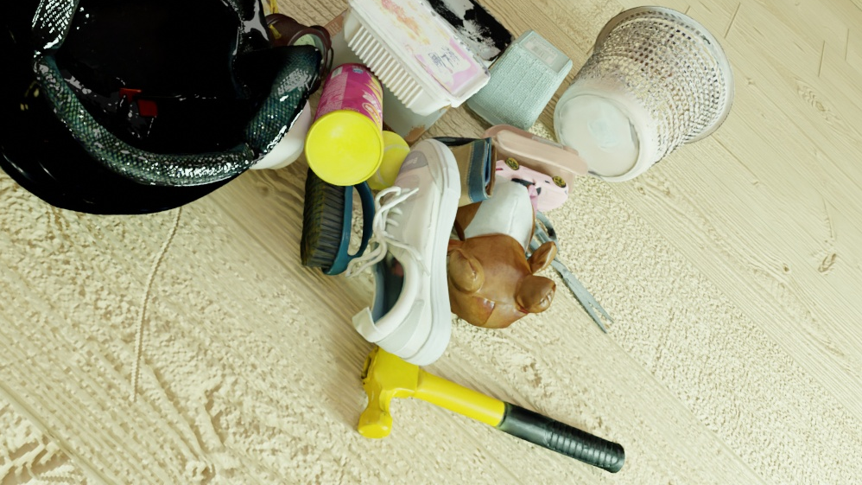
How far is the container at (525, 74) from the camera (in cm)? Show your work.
Edge pixels: (547, 40), (490, 124)
Physical span parallel to the image plane: about 13.6 cm
Apparent span = sqrt((547 - 490)^2 + (124 - 40)^2) = 102 px
Focal length: about 790 px
Depth = focal length * physical span / apparent span = 790 * 13.6 / 102 = 105.3 cm
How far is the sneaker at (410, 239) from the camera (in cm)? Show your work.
Edge pixels: (424, 139), (410, 363)
Physical span parallel to the image plane: about 21.6 cm
Apparent span = sqrt((424 - 410)^2 + (363 - 139)^2) = 224 px
Depth = focal length * physical span / apparent span = 790 * 21.6 / 224 = 76.2 cm
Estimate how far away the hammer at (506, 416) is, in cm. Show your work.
Edge pixels: (363, 367), (620, 470)
Physical span parallel to the image plane: about 27.3 cm
Apparent span = sqrt((620 - 363)^2 + (470 - 367)^2) = 277 px
Depth = focal length * physical span / apparent span = 790 * 27.3 / 277 = 77.9 cm
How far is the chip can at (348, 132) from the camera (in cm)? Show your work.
Edge pixels: (344, 63), (344, 186)
Physical span parallel to the image plane: about 12.5 cm
Apparent span = 186 - 63 = 123 px
Depth = focal length * physical span / apparent span = 790 * 12.5 / 123 = 80.3 cm
